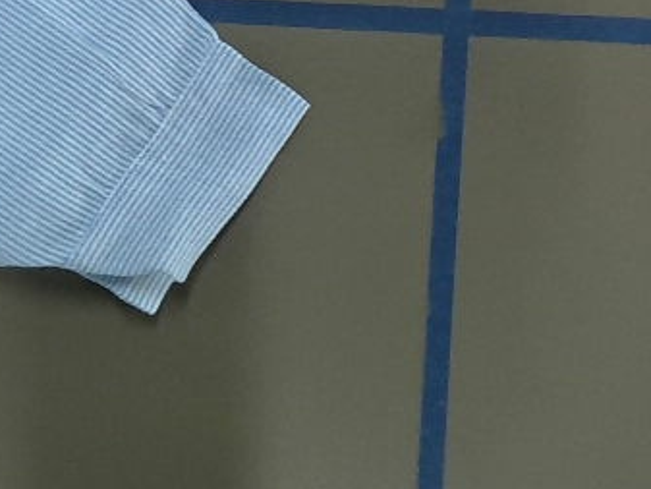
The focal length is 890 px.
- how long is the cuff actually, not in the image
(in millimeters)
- 102 millimetres.
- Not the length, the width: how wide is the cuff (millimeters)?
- 42 millimetres.
